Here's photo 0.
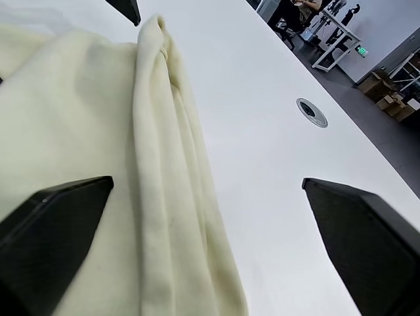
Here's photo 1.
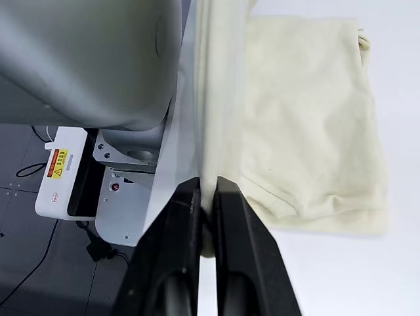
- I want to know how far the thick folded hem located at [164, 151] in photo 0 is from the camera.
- approximately 0.109 m
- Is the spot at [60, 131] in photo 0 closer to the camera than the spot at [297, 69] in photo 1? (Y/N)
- Y
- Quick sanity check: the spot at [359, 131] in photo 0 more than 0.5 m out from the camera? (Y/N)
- N
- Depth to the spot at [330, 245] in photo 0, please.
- approximately 0.076 m
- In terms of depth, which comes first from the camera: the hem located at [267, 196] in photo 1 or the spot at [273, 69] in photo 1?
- the hem located at [267, 196] in photo 1
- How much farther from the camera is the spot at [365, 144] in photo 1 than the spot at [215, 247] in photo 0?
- 0.091 m
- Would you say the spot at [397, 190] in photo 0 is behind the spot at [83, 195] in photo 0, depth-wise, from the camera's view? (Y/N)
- Y
